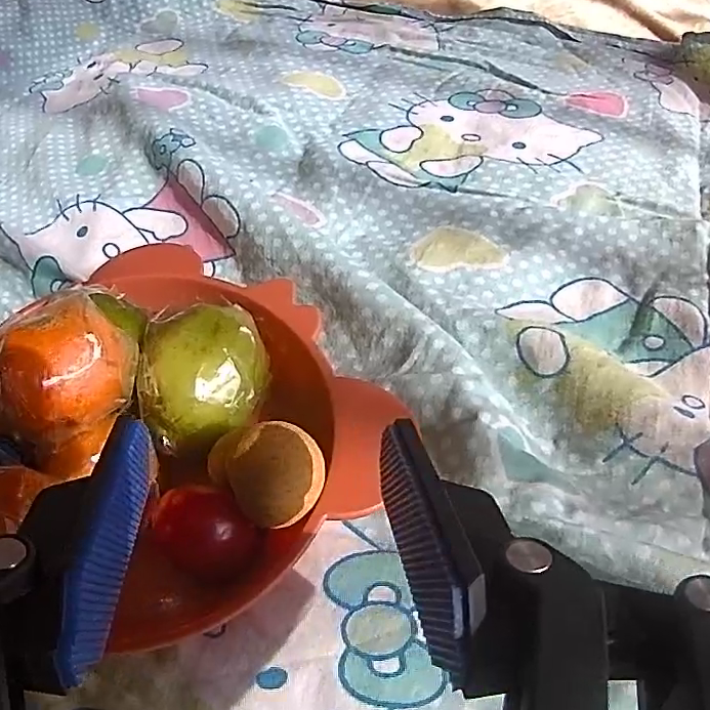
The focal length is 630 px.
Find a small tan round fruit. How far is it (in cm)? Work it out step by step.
Position in the image: (273, 465)
Edge pixels: (249, 427), (303, 517)
Size in the image = √((303 − 249)² + (517 − 427)²) = 105 px
Physical size ≈ 2.7 cm
Depth = focal length × physical size / size in the image = 630 × 2.7 / 105 = 16.2 cm
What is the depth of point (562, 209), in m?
0.238
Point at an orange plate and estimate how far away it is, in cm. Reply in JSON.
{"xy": [347, 415], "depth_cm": 17.1}
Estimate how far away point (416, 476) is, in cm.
10.0
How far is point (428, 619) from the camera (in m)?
0.081
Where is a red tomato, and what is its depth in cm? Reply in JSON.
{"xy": [199, 526], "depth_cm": 15.4}
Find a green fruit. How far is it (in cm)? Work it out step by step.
Position in the image: (205, 369)
Edge pixels: (139, 402), (267, 353)
Size in the image = √((267 − 139)² + (402 − 353)²) = 137 px
Physical size ≈ 4.2 cm
Depth = focal length × physical size / size in the image = 630 × 4.2 / 137 = 19.3 cm
